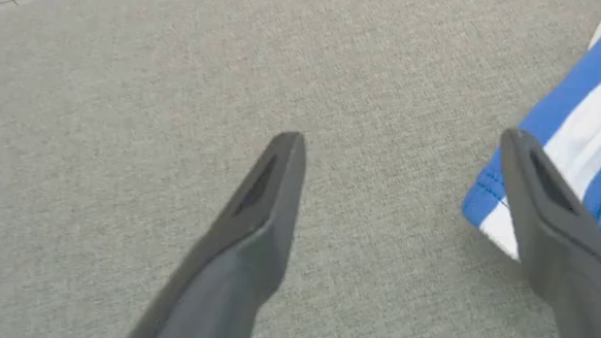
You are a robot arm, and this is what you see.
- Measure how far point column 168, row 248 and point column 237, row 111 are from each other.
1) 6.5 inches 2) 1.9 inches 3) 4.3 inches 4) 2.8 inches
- 4) 2.8 inches
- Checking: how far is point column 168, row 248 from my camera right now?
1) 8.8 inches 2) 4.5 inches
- 1) 8.8 inches
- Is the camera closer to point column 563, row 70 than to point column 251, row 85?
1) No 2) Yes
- 2) Yes
